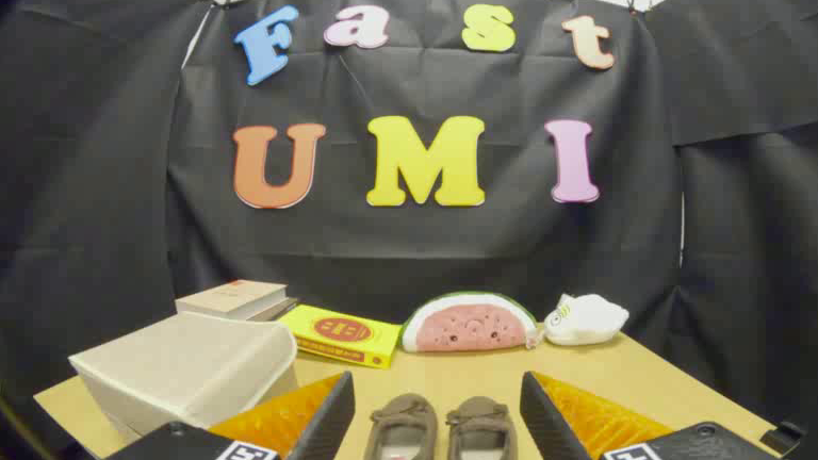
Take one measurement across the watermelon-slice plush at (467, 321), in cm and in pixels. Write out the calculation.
Physical size ≈ 28.8 cm
Edges: (406, 323), (534, 319)
Size in the image = √((534 − 406)² + (323 − 319)²) = 128 px
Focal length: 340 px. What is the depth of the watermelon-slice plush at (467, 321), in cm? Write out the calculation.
Distance from the camera = focal length × physical size / size in the image = 340 × 28.8 / 128 = 76.5 cm
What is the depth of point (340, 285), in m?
1.013
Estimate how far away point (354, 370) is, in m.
0.605
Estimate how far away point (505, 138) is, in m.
1.057
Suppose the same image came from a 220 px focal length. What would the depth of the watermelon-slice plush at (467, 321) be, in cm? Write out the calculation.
Distance from the camera = focal length × physical size / size in the image = 220 × 28.8 / 128 = 49.5 cm
